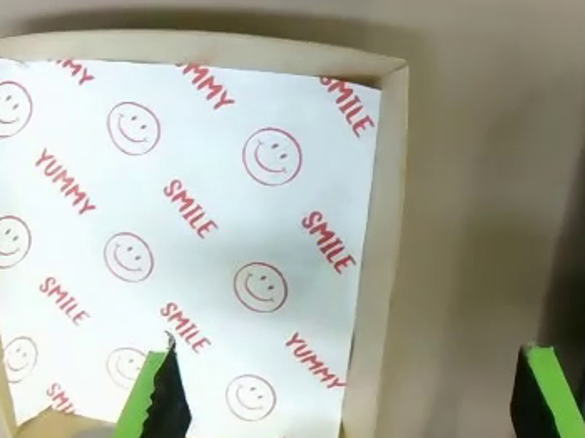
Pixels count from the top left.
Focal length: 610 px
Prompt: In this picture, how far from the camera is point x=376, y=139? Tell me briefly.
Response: The estimated depth of point x=376, y=139 from the camera is 16.9cm.

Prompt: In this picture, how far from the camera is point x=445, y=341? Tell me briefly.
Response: The estimated depth of point x=445, y=341 from the camera is 19.0cm.

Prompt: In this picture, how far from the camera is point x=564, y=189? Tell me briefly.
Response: The estimated depth of point x=564, y=189 from the camera is 16.7cm.

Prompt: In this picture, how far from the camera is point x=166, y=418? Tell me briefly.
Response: The estimated depth of point x=166, y=418 from the camera is 12.5cm.

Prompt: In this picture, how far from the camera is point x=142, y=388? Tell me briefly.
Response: The estimated depth of point x=142, y=388 from the camera is 12.2cm.

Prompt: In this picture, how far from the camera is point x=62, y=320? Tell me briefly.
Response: The estimated depth of point x=62, y=320 from the camera is 20.9cm.

